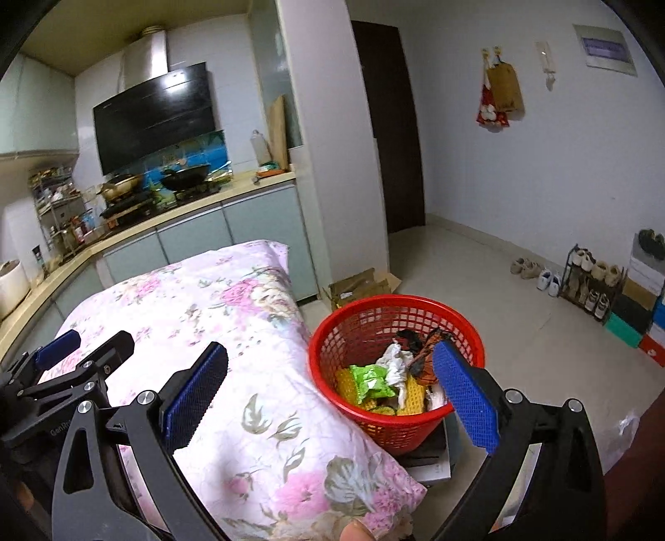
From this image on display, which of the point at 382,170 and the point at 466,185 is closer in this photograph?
the point at 466,185

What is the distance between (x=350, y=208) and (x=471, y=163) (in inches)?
51.63

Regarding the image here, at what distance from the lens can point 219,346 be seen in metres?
0.10

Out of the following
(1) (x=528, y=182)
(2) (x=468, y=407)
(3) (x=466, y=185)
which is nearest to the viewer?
(2) (x=468, y=407)

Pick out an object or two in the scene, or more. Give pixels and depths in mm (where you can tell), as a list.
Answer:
- pink floral quilt (233, 316): 346 mm
- green wrapper (370, 381): 313 mm
- red mesh basket (399, 420)

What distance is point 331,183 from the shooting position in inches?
40.23

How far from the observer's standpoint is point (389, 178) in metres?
2.10

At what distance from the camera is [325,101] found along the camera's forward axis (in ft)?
2.83

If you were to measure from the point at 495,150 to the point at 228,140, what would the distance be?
1870mm

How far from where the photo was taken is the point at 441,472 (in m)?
0.33

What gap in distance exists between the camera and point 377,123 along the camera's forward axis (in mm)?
1844

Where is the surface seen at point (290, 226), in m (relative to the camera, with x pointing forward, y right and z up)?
(1.304, -0.207, 0.246)

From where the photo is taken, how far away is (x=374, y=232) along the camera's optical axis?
1.20 m

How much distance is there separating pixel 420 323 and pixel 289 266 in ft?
3.64

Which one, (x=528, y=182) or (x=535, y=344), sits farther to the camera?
(x=528, y=182)

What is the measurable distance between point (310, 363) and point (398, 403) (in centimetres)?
14.3

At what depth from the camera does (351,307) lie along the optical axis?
349 mm

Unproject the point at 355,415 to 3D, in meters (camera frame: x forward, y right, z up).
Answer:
(0.203, 0.023, -0.126)
